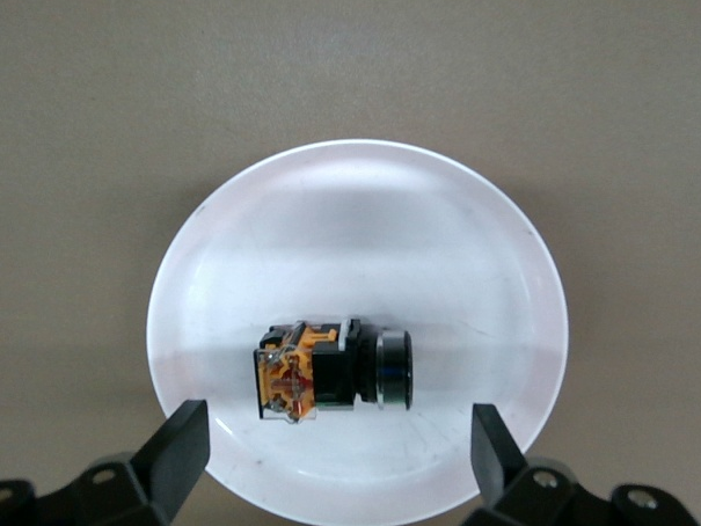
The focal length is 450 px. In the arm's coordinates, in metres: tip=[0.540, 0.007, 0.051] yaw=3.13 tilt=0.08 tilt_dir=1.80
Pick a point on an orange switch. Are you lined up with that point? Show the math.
Orange switch: at (330, 369)
Where the gripper would land: (346, 381)
Error right in the picture ~ -0.006 m
Error up in the picture ~ 0.006 m
Picture right, in the arm's axes = (cos(yaw), sin(yaw)) = (cos(3.13), sin(3.13)) = (-1.000, 0.012)
Picture up, in the arm's axes = (-sin(yaw), cos(yaw)) = (-0.012, -1.000)
Move = error right * picture right + error up * picture up = -0.006 * (-1.000, 0.012) + 0.006 * (-0.012, -1.000) = (0.006, -0.006) m
New position = tip + move = (0.540, 0.007) + (0.006, -0.006) = (0.546, 0.001) m
Distance to move = sqrt(0.006**2 + (-0.006)**2) = 0.008 m
Lined up (within 0.02 m)? 0.008 < 0.02, so yes
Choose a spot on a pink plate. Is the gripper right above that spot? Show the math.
Pink plate: at (348, 203)
Where the gripper would land: (346, 381)
Error right in the picture ~ 0.002 m
Error up in the picture ~ 0.073 m
Picture right, in the arm's axes = (cos(yaw), sin(yaw)) = (cos(3.13), sin(3.13)) = (-1.000, 0.012)
Picture up, in the arm's axes = (-sin(yaw), cos(yaw)) = (-0.012, -1.000)
Move = error right * picture right + error up * picture up = 0.002 * (-1.000, 0.012) + 0.073 * (-0.012, -1.000) = (-0.003, -0.073) m
New position = tip + move = (0.540, 0.007) + (-0.003, -0.073) = (0.537, -0.066) m
Distance to move = sqrt((-0.003)**2 + (-0.073)**2) = 0.073 m
Lined up (within 0.02 m)? 0.073 >= 0.02, so no
